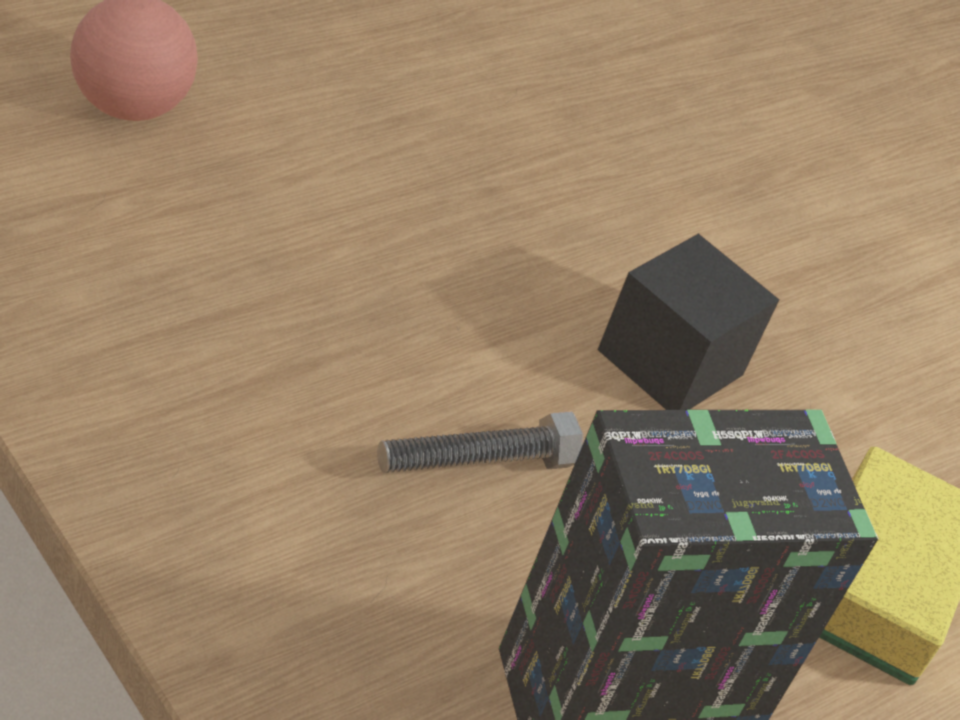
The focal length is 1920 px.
does the ball seen at (133, 58) sit further than 40 centimetres away from the lens
(yes/no)
Yes.
Which one is closer to the lens, the sponge seen at (901, 569) or the box seen at (686, 567), in this image?
The box.
need distance the ball seen at (133, 58) to the sponge seen at (901, 569)
In centimeters, please.
46.2 centimetres.
